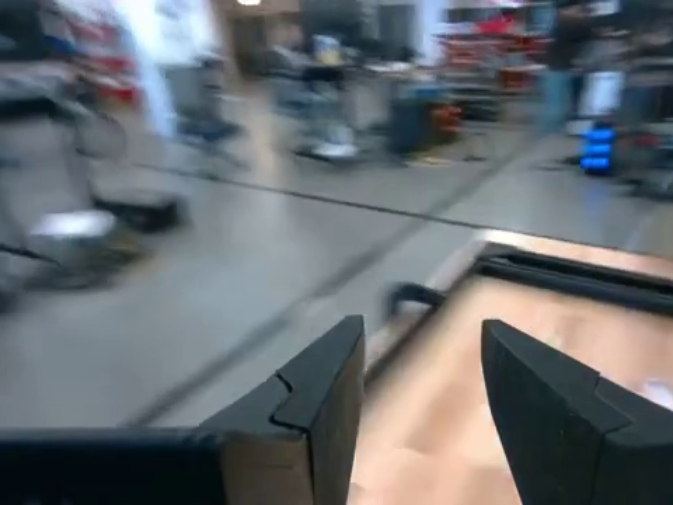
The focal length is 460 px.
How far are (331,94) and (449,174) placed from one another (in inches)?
52.80

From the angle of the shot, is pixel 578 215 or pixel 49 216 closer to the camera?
pixel 578 215

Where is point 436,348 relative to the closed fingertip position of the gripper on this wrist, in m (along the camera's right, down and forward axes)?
(0.094, 0.090, 0.404)

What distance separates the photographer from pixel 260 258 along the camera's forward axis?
2814 millimetres

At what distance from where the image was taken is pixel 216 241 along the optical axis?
3110 millimetres

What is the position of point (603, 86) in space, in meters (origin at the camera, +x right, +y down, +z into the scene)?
(2.214, -1.382, 3.550)

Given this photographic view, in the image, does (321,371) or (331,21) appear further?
(331,21)

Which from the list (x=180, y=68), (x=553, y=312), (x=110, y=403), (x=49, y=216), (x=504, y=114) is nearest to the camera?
(x=553, y=312)

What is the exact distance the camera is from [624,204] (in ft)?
10.250

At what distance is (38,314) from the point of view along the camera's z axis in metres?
2.407

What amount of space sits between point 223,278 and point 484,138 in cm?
358.4

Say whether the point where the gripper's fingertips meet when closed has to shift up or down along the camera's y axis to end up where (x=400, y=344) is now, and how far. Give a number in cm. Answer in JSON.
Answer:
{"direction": "down", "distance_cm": 8.3}

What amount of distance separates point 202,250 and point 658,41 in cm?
358.6

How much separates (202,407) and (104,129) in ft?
6.741

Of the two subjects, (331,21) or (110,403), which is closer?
(110,403)

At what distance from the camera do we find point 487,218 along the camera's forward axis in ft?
10.107

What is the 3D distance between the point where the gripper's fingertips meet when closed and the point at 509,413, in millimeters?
28

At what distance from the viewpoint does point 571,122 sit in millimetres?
4369

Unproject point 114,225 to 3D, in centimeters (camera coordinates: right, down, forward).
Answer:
(-140.4, -17.3, 303.6)

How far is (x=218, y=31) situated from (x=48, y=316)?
3.668 metres

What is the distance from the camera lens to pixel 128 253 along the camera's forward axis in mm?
2992

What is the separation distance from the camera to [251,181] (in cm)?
431.0

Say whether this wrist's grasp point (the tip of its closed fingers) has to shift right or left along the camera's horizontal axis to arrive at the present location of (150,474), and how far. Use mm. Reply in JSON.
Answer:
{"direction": "left", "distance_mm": 36}

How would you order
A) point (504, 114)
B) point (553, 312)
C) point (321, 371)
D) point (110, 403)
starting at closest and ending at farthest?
1. point (321, 371)
2. point (553, 312)
3. point (110, 403)
4. point (504, 114)

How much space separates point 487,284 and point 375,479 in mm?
355

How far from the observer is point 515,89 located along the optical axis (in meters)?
5.069

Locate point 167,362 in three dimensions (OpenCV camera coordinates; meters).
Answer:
(-0.696, 0.459, 1.958)
